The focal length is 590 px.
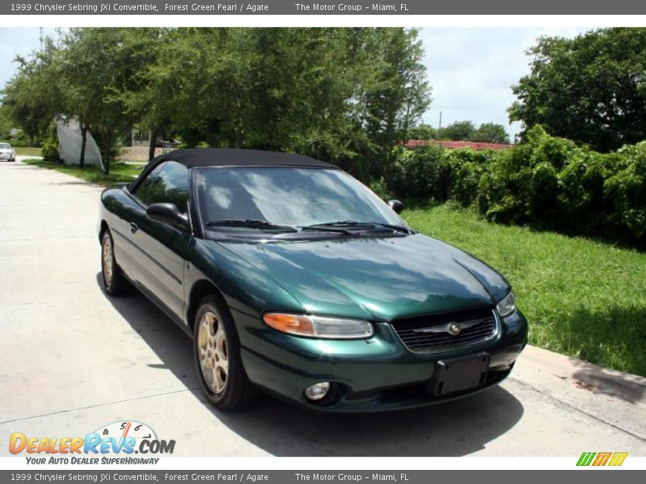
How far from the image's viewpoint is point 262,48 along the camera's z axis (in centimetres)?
1403

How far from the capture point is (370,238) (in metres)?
4.02

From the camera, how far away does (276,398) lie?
121 inches

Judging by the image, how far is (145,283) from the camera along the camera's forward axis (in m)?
4.69

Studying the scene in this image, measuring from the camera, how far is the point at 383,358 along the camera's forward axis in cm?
288

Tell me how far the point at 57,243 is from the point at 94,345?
473 centimetres

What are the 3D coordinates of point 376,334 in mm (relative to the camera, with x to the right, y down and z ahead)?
(267, 462, 2945)

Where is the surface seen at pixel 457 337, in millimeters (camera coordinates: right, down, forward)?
(716, 509, 3129)

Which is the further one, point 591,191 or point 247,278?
point 591,191

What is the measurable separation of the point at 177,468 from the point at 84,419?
73 cm

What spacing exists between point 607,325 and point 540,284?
1349 millimetres

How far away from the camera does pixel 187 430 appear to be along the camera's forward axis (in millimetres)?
3211

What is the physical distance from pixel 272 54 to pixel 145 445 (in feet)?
40.2

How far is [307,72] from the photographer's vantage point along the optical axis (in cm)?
1426

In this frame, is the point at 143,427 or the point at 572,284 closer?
the point at 143,427

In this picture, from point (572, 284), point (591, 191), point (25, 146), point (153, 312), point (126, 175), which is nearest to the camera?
point (153, 312)

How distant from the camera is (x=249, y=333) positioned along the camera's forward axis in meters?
3.09

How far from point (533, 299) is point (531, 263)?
5.80ft

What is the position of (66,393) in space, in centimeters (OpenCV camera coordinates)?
(-157, 93, 361)

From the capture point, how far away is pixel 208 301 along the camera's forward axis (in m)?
3.51

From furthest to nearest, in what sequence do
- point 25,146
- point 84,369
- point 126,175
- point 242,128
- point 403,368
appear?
point 25,146, point 126,175, point 242,128, point 84,369, point 403,368

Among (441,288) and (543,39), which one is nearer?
(441,288)

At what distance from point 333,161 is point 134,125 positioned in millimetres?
10096
